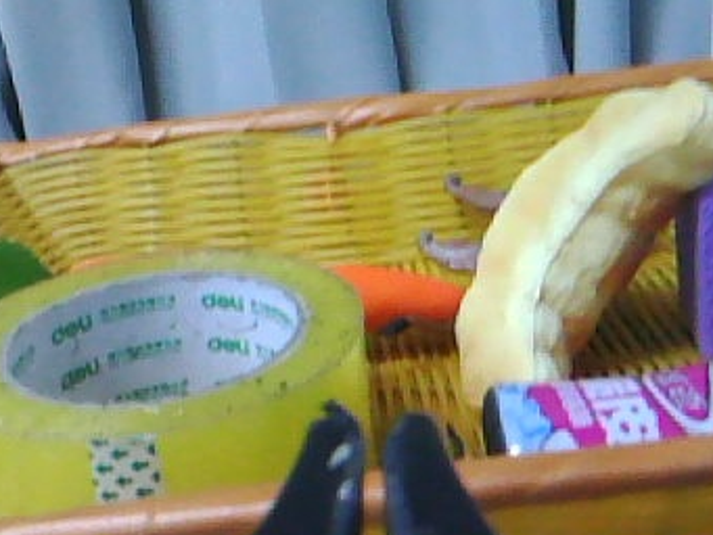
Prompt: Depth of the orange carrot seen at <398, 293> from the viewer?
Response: 0.345 m, roughly.

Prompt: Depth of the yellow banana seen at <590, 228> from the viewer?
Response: 0.311 m, roughly.

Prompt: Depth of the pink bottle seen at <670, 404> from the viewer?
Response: 0.220 m, roughly.

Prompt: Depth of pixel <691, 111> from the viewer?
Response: 0.305 m, roughly.

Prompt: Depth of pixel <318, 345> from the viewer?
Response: 0.257 m, roughly.

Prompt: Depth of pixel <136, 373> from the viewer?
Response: 0.316 m, roughly.

